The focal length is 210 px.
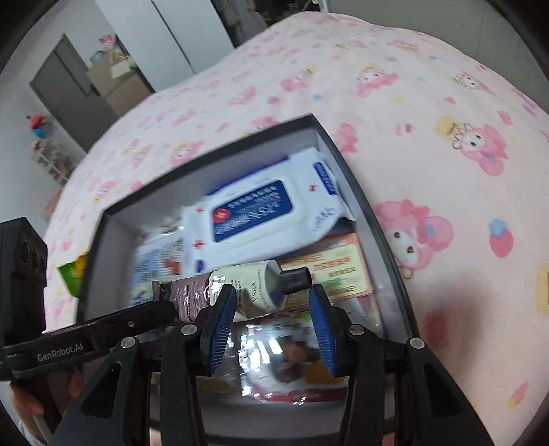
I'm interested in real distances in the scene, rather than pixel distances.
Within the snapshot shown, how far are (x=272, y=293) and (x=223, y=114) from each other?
0.418 m

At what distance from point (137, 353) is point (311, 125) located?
0.183 meters

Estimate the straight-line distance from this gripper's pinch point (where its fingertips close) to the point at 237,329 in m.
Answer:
0.038

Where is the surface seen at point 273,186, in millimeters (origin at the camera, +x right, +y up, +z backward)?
(2, 37, -159)

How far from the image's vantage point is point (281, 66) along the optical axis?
42.3 cm

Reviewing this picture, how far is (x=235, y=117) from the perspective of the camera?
0.365m

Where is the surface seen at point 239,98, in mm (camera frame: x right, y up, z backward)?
(-74, 311, -409)

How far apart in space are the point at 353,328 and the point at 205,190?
0.169 metres

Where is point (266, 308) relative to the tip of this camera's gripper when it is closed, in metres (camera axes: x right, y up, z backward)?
(-0.004, -0.002, 0.021)

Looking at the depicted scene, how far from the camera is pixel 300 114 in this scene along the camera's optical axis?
11.67 inches

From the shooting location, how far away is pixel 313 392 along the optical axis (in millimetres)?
104

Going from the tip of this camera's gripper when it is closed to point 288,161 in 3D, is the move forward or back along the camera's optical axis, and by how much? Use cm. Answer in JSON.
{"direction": "forward", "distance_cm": 4.0}

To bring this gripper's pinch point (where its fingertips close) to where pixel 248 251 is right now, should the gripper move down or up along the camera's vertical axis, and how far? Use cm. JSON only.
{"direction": "up", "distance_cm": 2.6}

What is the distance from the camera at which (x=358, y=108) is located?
247 mm

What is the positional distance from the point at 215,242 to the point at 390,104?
281 millimetres

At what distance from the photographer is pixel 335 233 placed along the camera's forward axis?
0.464ft

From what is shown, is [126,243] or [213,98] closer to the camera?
[126,243]

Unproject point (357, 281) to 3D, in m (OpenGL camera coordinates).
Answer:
(0.054, -0.029, -0.124)

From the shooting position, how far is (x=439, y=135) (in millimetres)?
160

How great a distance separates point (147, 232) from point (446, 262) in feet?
0.988

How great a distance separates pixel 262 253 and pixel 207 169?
3.61 inches

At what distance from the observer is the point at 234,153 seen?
0.542ft

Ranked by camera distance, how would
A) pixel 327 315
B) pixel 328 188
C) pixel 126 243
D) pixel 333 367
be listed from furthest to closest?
pixel 126 243, pixel 328 188, pixel 327 315, pixel 333 367

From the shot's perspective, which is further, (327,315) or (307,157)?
(307,157)

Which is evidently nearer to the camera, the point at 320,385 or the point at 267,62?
the point at 320,385

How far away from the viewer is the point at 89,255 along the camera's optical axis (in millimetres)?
164

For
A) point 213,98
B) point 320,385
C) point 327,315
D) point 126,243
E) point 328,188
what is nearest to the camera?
point 327,315
